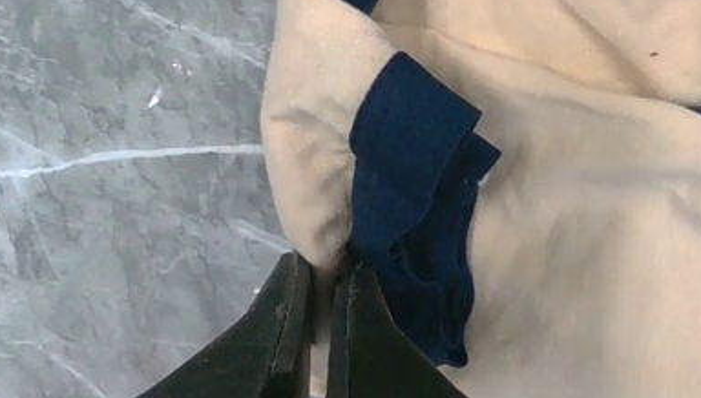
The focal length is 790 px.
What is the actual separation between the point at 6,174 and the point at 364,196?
86 mm

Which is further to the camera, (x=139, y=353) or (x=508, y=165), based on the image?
(x=139, y=353)

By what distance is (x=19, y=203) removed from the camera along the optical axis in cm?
17.2

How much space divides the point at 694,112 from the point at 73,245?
12.7cm

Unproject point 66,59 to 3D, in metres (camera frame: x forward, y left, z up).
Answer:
(0.155, 0.056, 0.028)

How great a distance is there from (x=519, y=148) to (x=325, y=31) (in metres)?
0.04

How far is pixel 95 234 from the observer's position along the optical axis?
171 mm

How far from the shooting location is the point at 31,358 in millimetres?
190

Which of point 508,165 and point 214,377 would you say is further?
point 508,165

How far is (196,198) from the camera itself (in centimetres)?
16.3

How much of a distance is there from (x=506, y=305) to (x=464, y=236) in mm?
17

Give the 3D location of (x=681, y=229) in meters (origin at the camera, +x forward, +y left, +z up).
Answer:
(0.137, -0.057, -0.005)

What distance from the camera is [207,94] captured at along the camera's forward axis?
15.3 centimetres

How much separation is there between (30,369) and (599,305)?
13.3 centimetres

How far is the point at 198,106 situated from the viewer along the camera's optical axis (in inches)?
6.08

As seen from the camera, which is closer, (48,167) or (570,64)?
(570,64)

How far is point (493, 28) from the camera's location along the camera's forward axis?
0.432 feet

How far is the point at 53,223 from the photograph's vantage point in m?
0.17

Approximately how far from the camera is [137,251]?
0.17 meters

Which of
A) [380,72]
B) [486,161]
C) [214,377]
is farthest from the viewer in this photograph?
[486,161]

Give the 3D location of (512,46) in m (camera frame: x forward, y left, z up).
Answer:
(0.132, -0.027, 0.026)

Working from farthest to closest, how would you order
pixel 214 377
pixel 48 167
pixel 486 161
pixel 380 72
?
pixel 48 167 > pixel 486 161 > pixel 380 72 > pixel 214 377
